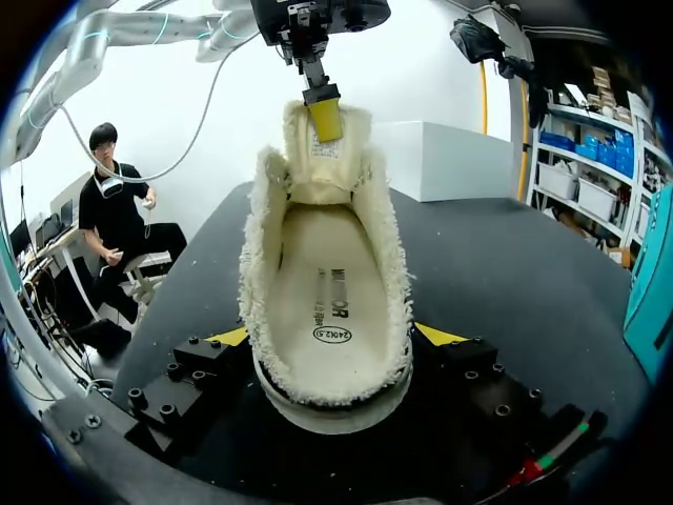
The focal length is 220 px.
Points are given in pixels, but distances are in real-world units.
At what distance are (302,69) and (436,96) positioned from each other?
64.61 inches

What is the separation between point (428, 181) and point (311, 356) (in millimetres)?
353

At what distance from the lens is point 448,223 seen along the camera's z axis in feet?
0.905

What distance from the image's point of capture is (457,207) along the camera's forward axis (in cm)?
33.6

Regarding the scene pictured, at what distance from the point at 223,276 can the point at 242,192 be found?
0.393 m

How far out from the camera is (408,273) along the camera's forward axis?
18.5cm

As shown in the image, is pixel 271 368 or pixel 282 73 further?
pixel 282 73

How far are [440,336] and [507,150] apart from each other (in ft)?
1.649

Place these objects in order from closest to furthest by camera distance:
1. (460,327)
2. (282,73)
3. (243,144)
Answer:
(460,327) → (282,73) → (243,144)

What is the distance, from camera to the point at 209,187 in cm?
132.6

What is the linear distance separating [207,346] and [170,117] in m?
1.633

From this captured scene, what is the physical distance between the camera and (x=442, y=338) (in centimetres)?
9.0

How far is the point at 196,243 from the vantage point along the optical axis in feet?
0.847

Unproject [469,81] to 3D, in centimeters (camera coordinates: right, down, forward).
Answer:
(97.9, -125.8, 107.4)

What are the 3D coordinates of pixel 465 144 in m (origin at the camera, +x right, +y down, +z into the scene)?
(0.233, -0.194, 0.327)

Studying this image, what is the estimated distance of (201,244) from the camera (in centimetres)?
25.3

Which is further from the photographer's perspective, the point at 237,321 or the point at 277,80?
the point at 277,80

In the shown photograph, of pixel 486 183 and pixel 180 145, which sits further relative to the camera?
pixel 180 145

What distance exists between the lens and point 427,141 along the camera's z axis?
314 mm

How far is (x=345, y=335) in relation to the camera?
93 millimetres

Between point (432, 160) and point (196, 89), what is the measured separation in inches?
57.66

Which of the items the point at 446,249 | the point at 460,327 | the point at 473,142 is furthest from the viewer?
the point at 473,142

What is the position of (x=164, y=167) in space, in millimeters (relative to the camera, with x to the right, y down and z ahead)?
(-1212, -574, 1118)
